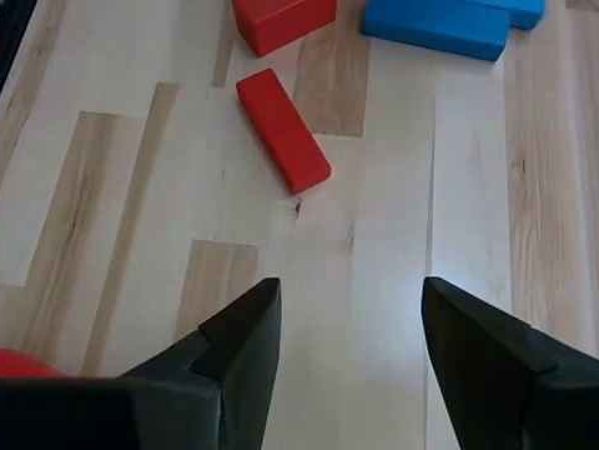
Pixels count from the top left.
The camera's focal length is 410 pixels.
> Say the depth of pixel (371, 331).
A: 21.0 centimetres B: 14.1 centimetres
A
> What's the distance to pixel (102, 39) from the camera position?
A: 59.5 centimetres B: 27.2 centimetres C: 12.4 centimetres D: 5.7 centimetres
B
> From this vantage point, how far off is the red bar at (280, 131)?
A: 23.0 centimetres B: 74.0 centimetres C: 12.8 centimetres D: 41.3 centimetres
A
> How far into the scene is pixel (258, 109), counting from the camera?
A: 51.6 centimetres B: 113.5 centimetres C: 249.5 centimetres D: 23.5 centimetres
D
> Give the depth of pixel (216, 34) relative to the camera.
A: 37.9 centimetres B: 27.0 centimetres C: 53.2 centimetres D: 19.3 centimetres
B
